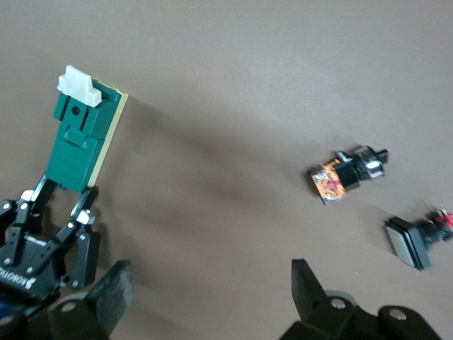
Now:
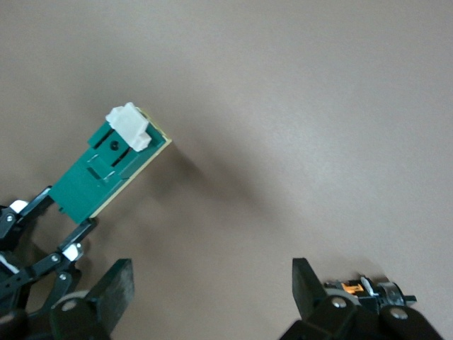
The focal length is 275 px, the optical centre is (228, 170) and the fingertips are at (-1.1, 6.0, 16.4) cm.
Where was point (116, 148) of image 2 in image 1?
[78, 112]
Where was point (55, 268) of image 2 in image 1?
[74, 232]
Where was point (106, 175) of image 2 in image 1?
[83, 142]
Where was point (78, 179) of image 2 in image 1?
[64, 154]
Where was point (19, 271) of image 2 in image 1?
[47, 243]
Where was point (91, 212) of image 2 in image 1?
[86, 179]
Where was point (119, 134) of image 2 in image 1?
[74, 98]
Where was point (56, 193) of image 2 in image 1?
[52, 174]
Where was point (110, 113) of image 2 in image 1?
[59, 83]
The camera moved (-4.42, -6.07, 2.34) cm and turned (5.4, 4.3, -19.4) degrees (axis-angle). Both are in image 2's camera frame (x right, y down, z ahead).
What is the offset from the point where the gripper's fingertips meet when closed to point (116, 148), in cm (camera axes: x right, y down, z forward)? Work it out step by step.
In image 1: (78, 112)
Lens distortion: small
With the camera's turn undone = (78, 112) rotated by (-5.4, -4.3, 19.4) degrees = (79, 86)
Parallax in y = 86 − 148 = -62 px
Pixels from centre = 86 − 170 = -84 px
Depth = (focal length × move down − pixels from centre × move ahead) ÷ parallax = (275 × (-6.07) − (-84) × 2.34) ÷ (-62) = (-1669.25 − (-196.56)) ÷ (-62) = -1472.69 ÷ (-62) = 23.8 cm
Right of the camera = (x − centre x) × depth ÷ focal length = (116 − 228) × 23.8 ÷ 275 = -9.7 cm
Down from the camera = (y − centre y) × depth ÷ focal length = (148 − 170) × 23.8 ÷ 275 = -1.9 cm
From the fingertips = (right, down, depth) − fingertips = (-9.7, -1.9, 23.8) − (-1.1, 6.0, 16.4) = (-8.6, -7.9, 7.4) cm
Between the fingers? no
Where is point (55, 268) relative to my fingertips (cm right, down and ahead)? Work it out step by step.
In image 1: (74, 232)
Lens distortion: small
With the camera's turn undone = (74, 232) rotated by (-5.4, -4.3, 19.4) degrees = (26, 200)
Parallax in y = 200 − 268 = -68 px
Pixels from centre = 200 − 170 = 30 px
Depth = (focal length × move down − pixels from centre × move ahead) ÷ parallax = (275 × (-6.07) − 30 × 2.34) ÷ (-68) = (-1669.25 − 70.2) ÷ (-68) = -1739.45 ÷ (-68) = 25.6 cm
Right of the camera ≈ -16.3 cm
Down from the camera ≈ 9.2 cm
From the fingertips = (right, down, depth) − fingertips = (-16.3, 9.2, 25.6) − (-1.1, 6.0, 16.4) = (-15.2, 3.2, 9.2) cm
Between the fingers? no
